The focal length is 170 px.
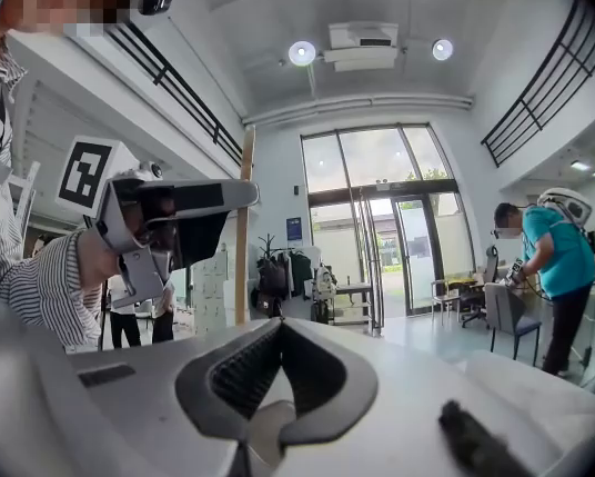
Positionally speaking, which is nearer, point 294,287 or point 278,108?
point 294,287

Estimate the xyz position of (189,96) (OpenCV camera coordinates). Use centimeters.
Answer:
(-156.9, -212.8, 169.3)

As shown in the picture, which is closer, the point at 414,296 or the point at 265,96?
the point at 414,296

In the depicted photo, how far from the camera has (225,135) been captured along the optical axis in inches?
106.81

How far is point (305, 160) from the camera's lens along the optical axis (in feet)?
12.77

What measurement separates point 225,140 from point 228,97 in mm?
1429

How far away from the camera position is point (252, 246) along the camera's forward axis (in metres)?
3.26

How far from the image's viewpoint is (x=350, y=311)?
10.091 ft

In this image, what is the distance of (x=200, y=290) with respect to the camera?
3.05m

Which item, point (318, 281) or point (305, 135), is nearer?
point (318, 281)

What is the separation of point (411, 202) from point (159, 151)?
173.70 inches

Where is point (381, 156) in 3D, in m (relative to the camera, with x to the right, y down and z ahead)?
(2.063, -1.976, 3.596)

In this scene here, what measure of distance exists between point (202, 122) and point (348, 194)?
3104 millimetres

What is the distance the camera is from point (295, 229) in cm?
334.6

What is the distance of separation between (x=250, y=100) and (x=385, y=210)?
4.42 metres

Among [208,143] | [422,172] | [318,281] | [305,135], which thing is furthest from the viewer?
[305,135]

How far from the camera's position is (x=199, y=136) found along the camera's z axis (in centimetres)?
162.8

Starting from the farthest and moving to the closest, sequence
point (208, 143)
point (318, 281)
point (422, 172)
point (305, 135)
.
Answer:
point (305, 135) > point (422, 172) > point (318, 281) > point (208, 143)

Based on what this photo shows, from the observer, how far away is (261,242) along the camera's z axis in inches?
135.16

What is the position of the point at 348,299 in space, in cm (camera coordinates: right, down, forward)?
(98.3, 117.6, 306.7)

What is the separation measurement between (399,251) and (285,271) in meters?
2.36

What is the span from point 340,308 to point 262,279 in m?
1.60

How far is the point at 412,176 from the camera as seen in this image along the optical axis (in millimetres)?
3359
